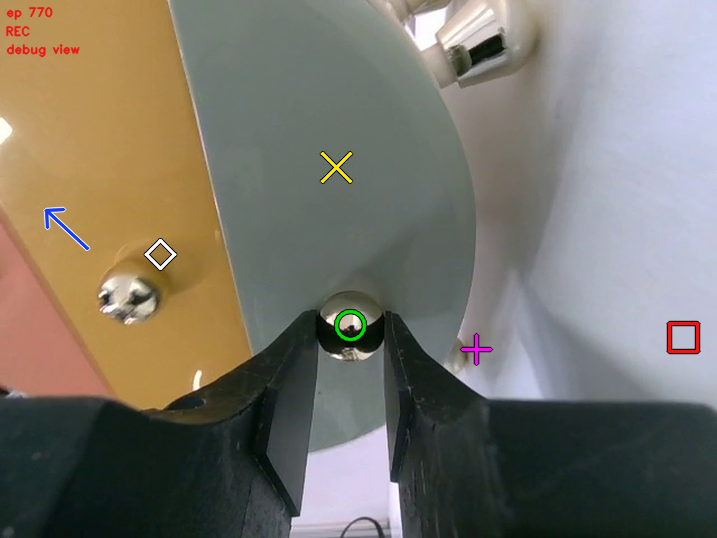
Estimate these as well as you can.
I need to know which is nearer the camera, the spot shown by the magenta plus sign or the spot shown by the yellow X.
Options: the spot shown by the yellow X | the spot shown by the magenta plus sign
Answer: the spot shown by the yellow X
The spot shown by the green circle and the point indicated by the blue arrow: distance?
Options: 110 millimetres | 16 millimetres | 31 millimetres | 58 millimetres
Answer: 110 millimetres
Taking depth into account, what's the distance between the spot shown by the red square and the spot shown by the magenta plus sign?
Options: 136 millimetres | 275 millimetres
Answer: 136 millimetres
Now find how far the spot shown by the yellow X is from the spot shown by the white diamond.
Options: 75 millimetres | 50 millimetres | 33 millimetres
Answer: 75 millimetres
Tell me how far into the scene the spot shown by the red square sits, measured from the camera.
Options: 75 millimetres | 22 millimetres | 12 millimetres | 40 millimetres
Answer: 75 millimetres
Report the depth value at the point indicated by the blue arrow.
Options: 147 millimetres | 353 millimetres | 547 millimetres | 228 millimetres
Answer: 147 millimetres
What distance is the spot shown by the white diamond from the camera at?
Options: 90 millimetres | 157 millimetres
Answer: 157 millimetres
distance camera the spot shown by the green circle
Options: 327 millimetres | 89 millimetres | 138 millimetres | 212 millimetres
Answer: 138 millimetres
